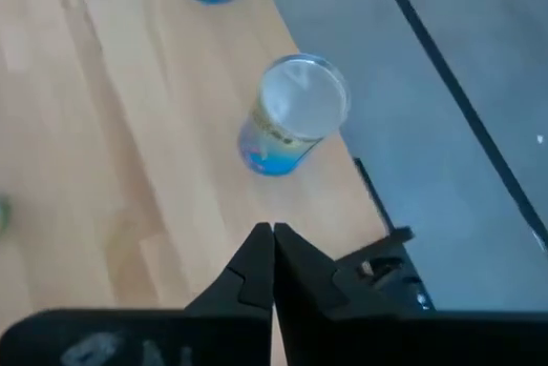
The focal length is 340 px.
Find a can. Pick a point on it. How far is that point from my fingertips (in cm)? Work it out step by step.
Where the fingertips would meet: at (265, 243), depth ≈ 10.9 cm
Can: at (302, 102), depth ≈ 25.4 cm
Ahead = object depth − fingertip depth = 25.4 − 10.9 = 14.5 cm
Right of the fingertips ≈ 4.2 cm
Down from the fingertips ≈ -8.1 cm
Distance = √(ahead² + right² + down²) = √(14.5² + 4.2² + (-8.1)²) = 17.1 cm
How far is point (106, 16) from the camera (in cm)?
35.0
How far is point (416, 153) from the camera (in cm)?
148.6
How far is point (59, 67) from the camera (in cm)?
48.6
